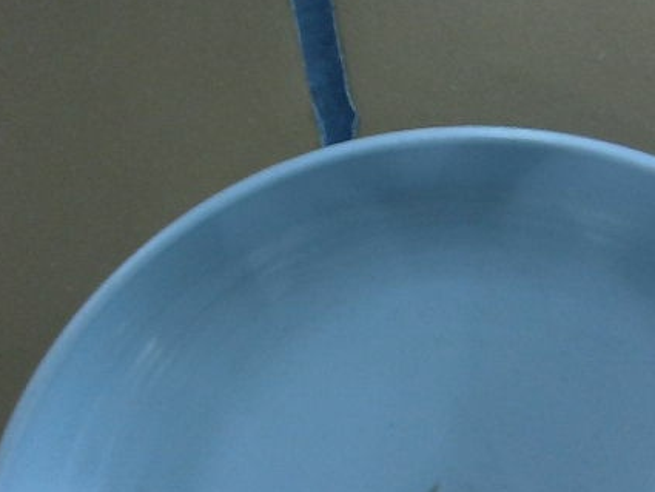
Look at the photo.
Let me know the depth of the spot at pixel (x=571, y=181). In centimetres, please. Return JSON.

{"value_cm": 13.4}

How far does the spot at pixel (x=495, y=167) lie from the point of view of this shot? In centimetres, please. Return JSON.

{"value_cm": 13.6}

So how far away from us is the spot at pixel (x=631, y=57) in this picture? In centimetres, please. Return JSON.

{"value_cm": 15.0}

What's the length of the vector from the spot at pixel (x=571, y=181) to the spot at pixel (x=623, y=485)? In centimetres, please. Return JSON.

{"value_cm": 6.6}

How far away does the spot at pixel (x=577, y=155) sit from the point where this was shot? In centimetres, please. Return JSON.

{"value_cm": 12.9}

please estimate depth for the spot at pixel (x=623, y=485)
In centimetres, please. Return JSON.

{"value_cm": 14.7}

